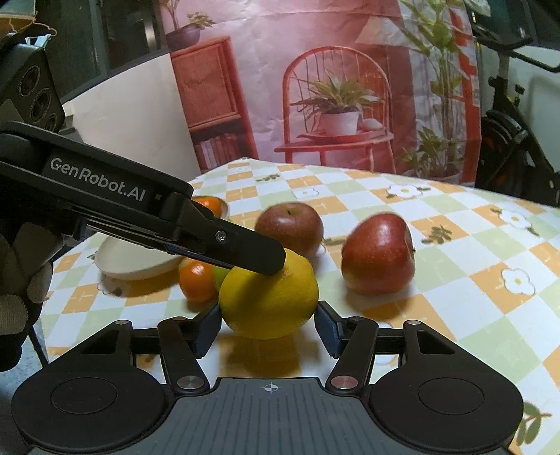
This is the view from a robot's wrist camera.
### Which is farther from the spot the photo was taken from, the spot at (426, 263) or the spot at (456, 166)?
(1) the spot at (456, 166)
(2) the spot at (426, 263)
1

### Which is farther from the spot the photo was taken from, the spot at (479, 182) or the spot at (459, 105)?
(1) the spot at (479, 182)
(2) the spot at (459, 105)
1

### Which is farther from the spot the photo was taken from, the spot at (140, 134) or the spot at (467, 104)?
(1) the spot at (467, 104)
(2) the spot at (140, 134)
2

